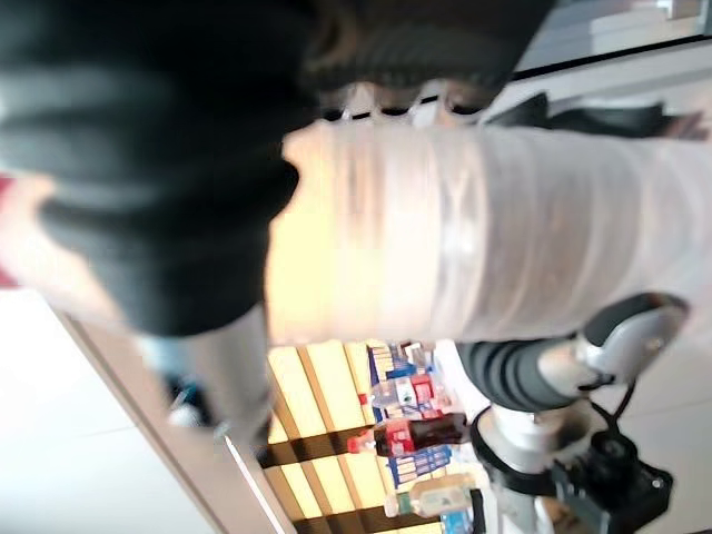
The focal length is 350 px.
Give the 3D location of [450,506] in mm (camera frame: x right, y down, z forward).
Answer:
(237, 485, 765)

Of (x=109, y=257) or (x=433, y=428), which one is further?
(x=433, y=428)

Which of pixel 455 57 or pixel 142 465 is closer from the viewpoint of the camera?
pixel 455 57

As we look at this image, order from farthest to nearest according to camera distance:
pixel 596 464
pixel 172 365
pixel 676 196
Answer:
pixel 596 464, pixel 676 196, pixel 172 365

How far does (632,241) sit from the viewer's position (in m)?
0.15

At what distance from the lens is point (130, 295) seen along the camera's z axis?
6.3 cm

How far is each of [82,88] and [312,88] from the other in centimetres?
3.1

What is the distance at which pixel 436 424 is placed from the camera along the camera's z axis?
0.71 meters

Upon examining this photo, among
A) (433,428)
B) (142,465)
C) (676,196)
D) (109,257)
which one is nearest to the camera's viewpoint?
(109,257)

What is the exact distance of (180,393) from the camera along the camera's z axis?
9.4 cm

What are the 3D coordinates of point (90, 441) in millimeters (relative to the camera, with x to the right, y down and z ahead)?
(-601, 376, 836)

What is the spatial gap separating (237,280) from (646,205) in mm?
171

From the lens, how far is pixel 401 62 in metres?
0.07

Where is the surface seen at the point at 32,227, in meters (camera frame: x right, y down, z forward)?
(-0.095, -0.018, 0.107)

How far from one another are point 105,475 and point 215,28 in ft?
3.85

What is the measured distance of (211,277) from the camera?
65 millimetres

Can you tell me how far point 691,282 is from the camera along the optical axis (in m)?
0.16

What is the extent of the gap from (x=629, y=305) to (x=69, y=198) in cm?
21.1

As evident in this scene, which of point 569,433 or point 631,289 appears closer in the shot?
point 631,289

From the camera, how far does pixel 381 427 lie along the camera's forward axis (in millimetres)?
723

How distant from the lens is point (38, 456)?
858 mm

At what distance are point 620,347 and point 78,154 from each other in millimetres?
226

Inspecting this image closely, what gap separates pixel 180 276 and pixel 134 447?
101.7 centimetres
